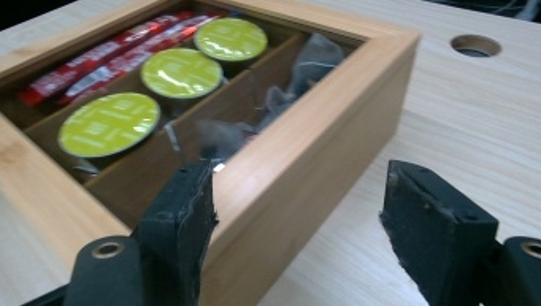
Looking through the camera, the spot at 406,5 is about 456 mm away.
From the look of it, the spot at 19,227 is 244 mm from the camera.
The distance from the camera to the spot at 460,145 is 270 mm.
The spot at 468,256 has a depth from the camera of 66 mm.
The distance from the camera to the spot at 365,108 is 204 mm.
